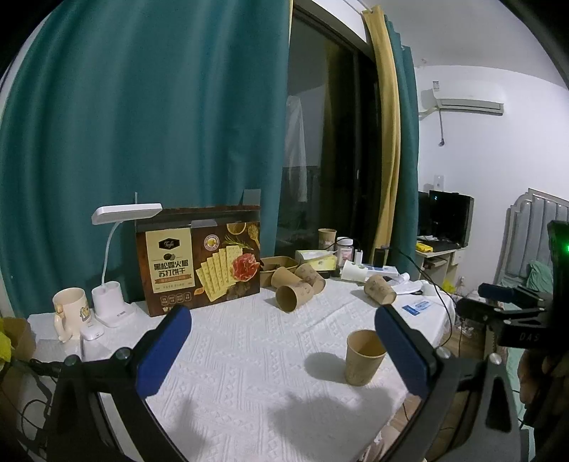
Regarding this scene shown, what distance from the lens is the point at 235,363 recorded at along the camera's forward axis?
14.24 inches

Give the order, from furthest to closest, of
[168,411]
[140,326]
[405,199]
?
[405,199] > [140,326] > [168,411]

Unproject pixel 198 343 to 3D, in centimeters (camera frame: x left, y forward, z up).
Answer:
(17.7, 40.4, -21.4)

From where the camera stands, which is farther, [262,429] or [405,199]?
[405,199]

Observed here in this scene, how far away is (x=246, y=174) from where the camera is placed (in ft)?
2.194

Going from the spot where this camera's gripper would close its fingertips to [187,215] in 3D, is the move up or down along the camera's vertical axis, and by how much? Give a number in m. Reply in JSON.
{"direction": "up", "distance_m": 0.099}

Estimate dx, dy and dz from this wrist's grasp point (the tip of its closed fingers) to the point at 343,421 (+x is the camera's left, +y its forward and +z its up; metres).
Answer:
(-0.091, 0.105, -0.233)

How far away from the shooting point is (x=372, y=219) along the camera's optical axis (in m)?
1.268

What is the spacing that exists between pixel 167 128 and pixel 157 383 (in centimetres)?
61.1

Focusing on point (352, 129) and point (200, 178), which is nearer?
point (200, 178)

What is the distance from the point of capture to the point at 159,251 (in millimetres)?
454

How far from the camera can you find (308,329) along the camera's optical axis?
48.4 cm

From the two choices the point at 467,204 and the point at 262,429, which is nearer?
the point at 262,429

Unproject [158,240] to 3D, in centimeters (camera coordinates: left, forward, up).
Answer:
(28.5, 44.9, 0.3)

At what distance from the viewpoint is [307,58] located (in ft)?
4.137

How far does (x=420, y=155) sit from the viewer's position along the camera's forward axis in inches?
75.10

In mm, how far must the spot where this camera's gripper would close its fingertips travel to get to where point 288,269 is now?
585

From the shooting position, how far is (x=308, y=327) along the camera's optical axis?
1.607 feet

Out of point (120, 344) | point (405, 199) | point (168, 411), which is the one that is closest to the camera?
point (168, 411)

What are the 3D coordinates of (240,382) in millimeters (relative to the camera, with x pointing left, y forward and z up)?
(71, 314, -241)

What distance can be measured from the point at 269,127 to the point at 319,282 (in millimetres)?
507

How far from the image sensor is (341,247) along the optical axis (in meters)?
0.862

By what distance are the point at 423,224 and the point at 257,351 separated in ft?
6.019

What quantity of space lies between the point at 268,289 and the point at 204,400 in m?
0.439

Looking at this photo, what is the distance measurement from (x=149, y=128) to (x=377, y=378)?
2.545 feet

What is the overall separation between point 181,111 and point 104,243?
42.4 cm

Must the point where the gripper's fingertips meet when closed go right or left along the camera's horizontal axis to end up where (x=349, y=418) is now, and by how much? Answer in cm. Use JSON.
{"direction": "right", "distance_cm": 10.1}
